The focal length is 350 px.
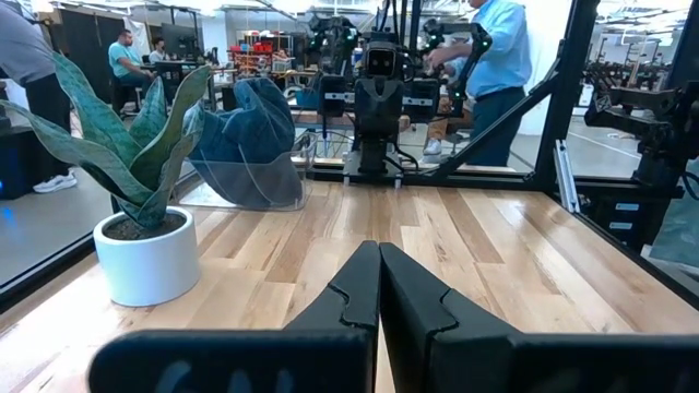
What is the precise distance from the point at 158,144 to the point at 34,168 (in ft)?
12.189

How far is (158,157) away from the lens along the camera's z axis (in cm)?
35.3

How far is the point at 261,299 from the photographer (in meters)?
0.390

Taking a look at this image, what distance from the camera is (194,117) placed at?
0.367m

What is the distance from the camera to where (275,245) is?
50.8cm

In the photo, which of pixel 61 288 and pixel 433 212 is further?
pixel 433 212

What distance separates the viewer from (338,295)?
73mm

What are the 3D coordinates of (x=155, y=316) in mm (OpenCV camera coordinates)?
(-201, 118, 358)

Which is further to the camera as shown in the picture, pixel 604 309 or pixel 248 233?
pixel 248 233

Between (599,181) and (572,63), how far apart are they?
1.011 ft

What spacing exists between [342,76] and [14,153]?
361.3cm

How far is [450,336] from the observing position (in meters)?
0.056

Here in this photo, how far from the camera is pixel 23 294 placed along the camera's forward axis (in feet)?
1.267

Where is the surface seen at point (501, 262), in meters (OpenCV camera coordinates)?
(0.205, 0.086, 0.483)

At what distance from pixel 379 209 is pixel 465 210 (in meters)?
0.161

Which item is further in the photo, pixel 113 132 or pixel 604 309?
pixel 604 309

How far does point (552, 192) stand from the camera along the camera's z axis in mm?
776

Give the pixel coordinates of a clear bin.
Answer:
(262,187)
